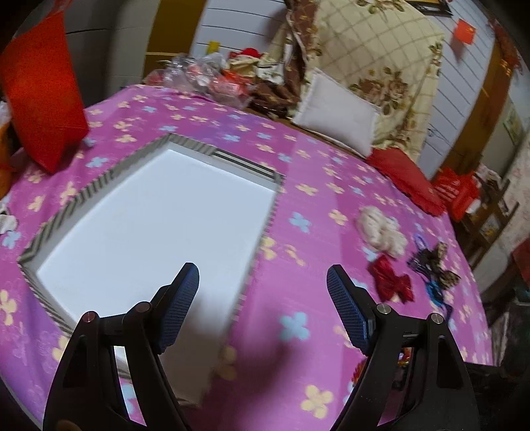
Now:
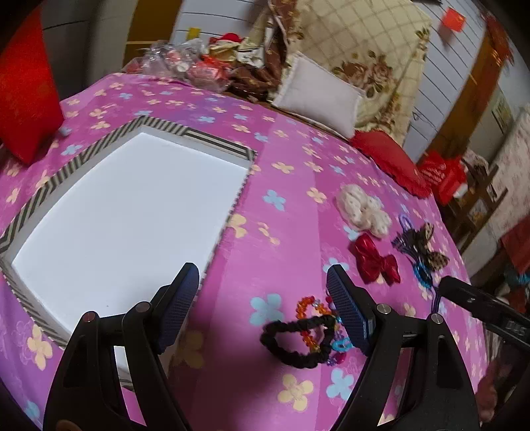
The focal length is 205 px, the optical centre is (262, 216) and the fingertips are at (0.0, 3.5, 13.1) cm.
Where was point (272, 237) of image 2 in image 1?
[298, 259]
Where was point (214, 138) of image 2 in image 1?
[242, 159]
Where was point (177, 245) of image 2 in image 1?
[209, 265]
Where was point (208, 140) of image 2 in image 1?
[236, 162]
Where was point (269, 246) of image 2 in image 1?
[296, 267]
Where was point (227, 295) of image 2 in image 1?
[258, 314]
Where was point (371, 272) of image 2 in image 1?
[387, 292]
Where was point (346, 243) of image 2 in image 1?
[365, 263]
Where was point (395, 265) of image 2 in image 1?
[409, 285]
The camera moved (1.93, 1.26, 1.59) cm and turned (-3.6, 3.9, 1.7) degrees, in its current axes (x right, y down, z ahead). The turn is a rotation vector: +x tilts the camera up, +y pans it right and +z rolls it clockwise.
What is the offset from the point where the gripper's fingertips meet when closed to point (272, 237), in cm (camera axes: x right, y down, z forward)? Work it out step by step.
Match in image 1: (298, 259)
Lens distortion: too large to triangulate
Depth ≈ 25.3 cm
Right of the camera = (x − centre x) × depth ÷ focal length = (272 − 262) × 25.3 ÷ 205 = 1.2 cm
Down from the camera = (y − centre y) × depth ÷ focal length = (237 − 216) × 25.3 ÷ 205 = 2.6 cm
Offset = (right, down, depth) − fingertips = (1.2, 2.6, 25.3) − (0.0, 3.5, 13.1) = (1.2, -0.9, 12.2) cm
Between the fingers? no
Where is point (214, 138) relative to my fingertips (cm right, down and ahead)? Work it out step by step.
Match in image 1: (242, 159)
Lens distortion: too large to triangulate
Depth ≈ 30.4 cm
Right of the camera ≈ -7.6 cm
Down from the camera ≈ -12.6 cm
Offset = (right, down, depth) − fingertips = (-7.6, -12.6, 30.4) − (0.0, 3.5, 13.1) = (-7.6, -16.1, 17.3) cm
Between the fingers? no
